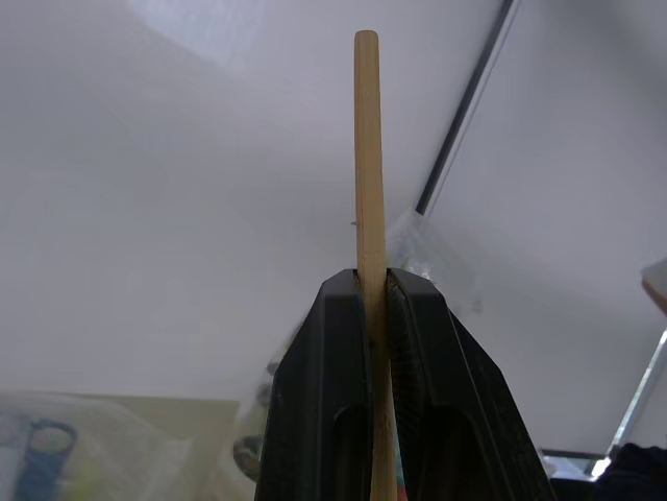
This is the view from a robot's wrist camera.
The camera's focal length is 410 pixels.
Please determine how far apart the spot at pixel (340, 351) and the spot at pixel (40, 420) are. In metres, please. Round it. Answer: I get 0.40 metres.
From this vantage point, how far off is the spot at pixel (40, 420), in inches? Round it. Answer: About 14 inches from the camera.
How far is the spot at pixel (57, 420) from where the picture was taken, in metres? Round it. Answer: The depth is 0.36 metres.
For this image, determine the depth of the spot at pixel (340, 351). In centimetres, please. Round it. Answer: Depth: 7 centimetres.
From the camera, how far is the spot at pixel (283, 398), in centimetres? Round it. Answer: I'd estimate 6 centimetres.
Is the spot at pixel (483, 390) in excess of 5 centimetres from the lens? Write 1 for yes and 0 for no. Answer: 1
